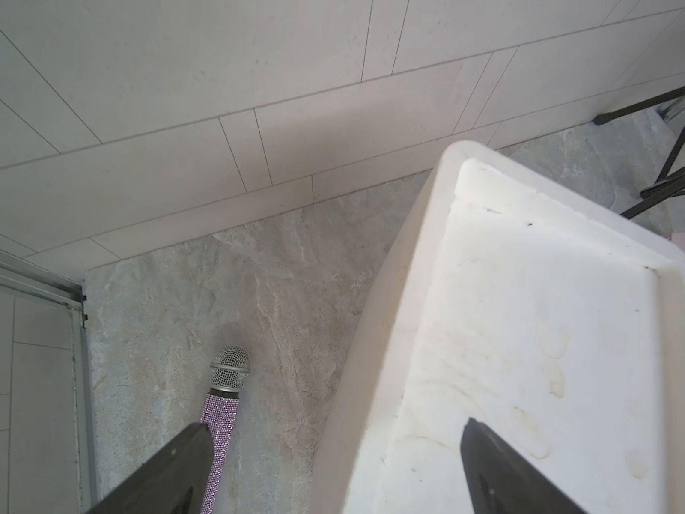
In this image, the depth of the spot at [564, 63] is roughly 42.7 cm.
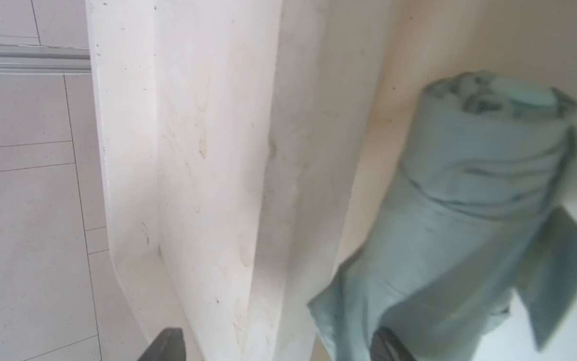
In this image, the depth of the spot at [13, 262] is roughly 48.4 cm.
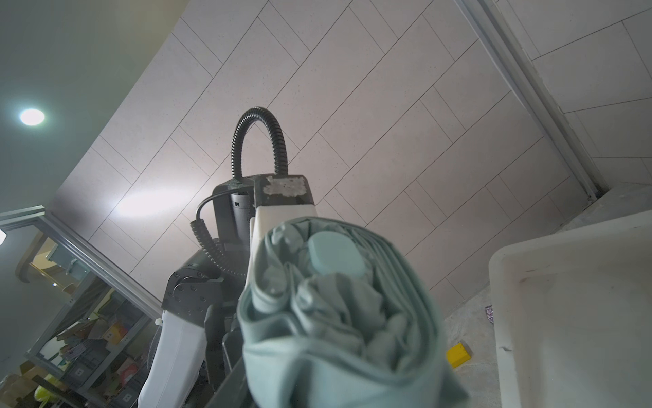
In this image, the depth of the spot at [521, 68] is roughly 46.9 cm.
